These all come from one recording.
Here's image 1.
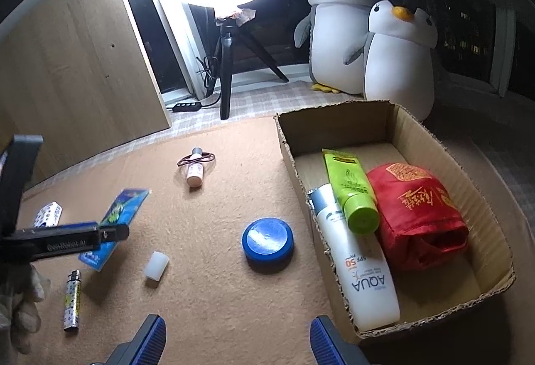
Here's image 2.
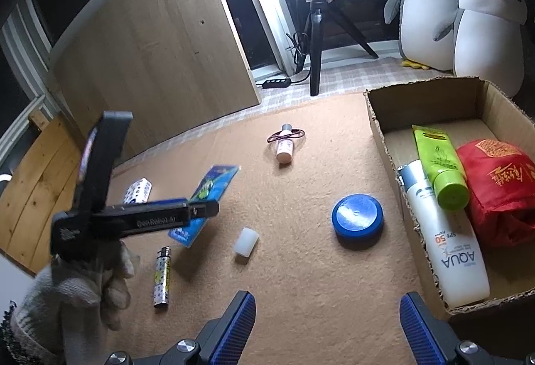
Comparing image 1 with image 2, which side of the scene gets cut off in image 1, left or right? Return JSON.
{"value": "left"}
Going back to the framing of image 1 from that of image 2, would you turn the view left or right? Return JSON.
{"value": "right"}
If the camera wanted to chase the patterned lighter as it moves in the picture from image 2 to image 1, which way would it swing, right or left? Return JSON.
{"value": "left"}
